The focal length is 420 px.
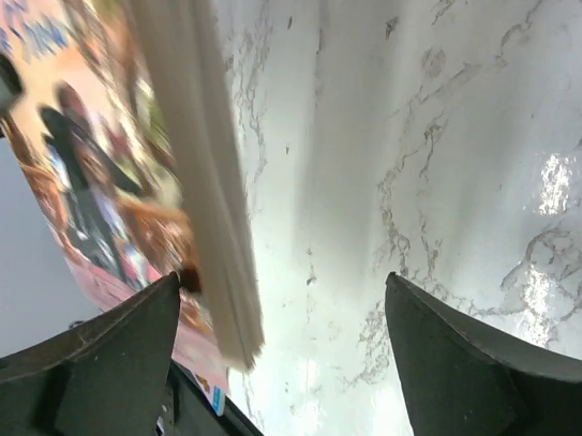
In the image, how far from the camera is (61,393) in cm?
7.0

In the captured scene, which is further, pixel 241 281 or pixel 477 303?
pixel 477 303

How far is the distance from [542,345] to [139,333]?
148 mm

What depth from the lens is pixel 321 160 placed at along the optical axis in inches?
10.03

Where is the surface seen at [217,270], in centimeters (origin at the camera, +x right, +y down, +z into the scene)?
(-2.5, 1.8, 14.4)

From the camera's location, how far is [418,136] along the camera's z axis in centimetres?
19.8

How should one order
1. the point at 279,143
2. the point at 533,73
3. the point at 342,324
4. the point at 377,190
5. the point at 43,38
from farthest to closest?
the point at 279,143 → the point at 342,324 → the point at 377,190 → the point at 533,73 → the point at 43,38

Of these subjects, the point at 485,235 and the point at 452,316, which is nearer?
the point at 452,316

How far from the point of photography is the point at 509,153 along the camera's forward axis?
0.165 metres

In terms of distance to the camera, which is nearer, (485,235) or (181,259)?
(181,259)

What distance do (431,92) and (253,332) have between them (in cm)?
13.1

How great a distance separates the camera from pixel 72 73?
13.4 cm

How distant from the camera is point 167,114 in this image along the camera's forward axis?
0.117m

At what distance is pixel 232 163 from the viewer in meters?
0.136

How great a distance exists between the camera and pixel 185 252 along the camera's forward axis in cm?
14.2

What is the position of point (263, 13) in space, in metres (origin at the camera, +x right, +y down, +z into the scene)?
(-0.019, -0.141, 0.289)

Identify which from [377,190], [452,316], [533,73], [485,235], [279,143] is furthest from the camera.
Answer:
[279,143]

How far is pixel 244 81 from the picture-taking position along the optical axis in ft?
1.039

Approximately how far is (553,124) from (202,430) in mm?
438

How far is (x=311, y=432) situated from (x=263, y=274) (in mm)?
117

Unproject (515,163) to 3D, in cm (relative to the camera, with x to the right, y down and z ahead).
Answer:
(8.7, -2.1, 16.3)

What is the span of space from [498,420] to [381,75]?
0.178 metres

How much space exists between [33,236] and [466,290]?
766 millimetres
